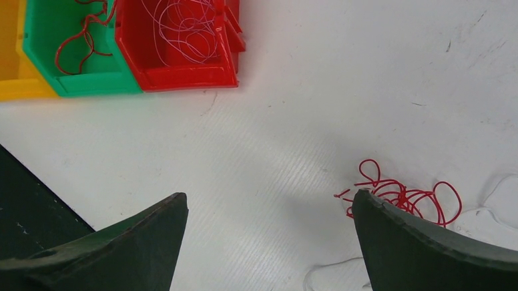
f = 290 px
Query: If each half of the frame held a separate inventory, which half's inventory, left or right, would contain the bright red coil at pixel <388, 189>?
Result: Right.
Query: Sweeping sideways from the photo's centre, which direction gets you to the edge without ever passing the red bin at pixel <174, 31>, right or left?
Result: Right.
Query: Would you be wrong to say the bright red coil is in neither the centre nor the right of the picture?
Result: Yes.
